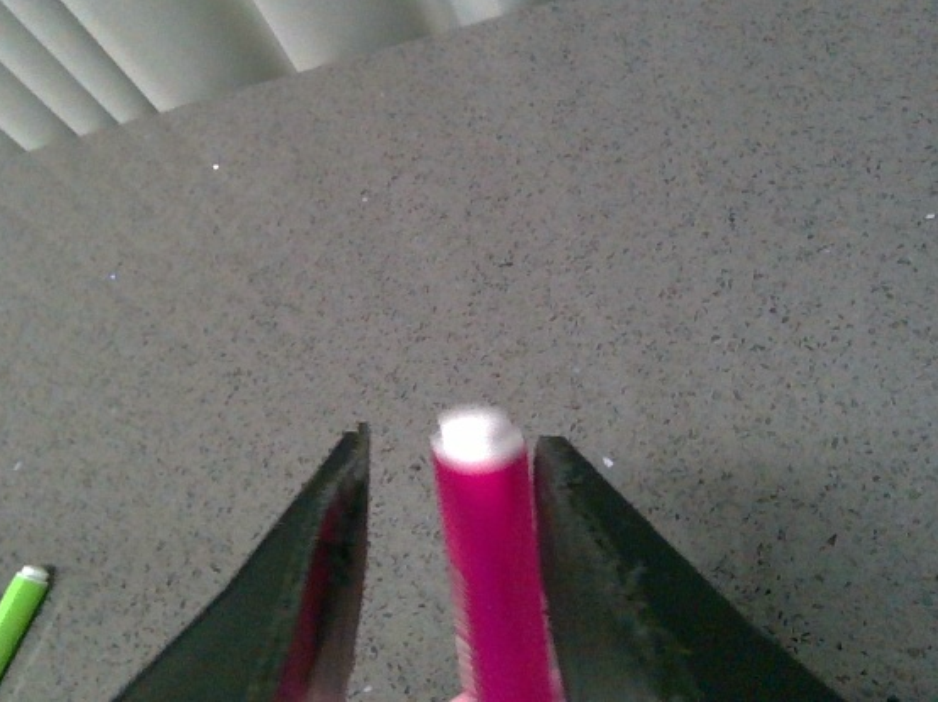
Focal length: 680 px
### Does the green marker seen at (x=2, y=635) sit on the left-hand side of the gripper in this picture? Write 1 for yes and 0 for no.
1

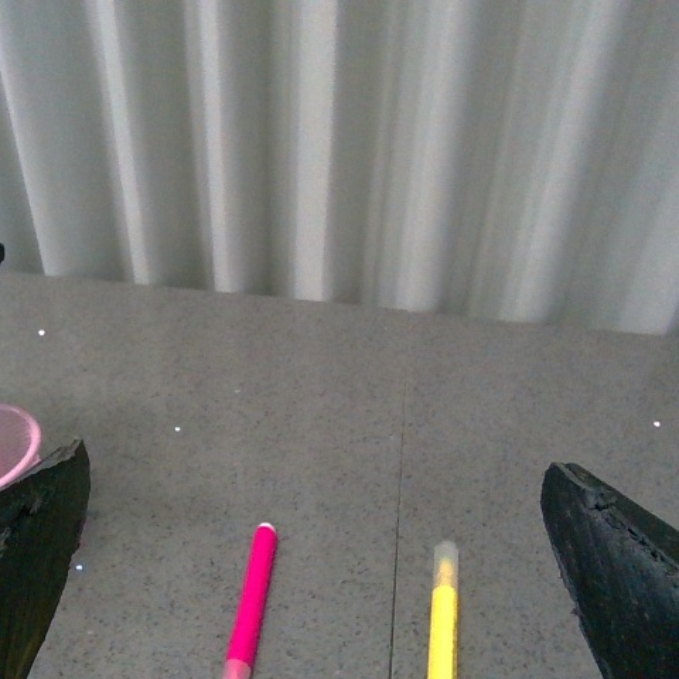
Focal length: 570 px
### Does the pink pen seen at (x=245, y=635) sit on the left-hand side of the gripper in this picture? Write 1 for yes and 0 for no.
1

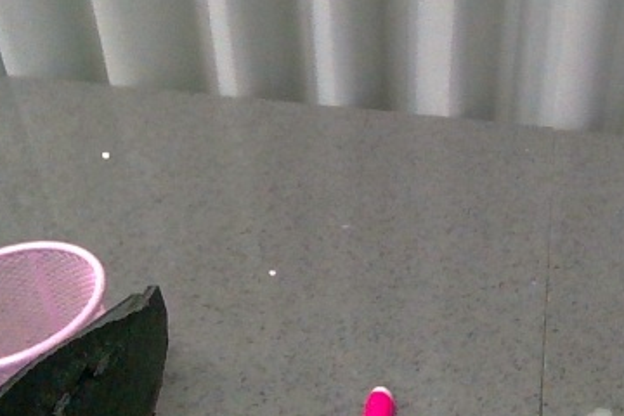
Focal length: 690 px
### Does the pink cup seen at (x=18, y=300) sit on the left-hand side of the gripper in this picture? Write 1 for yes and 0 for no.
1

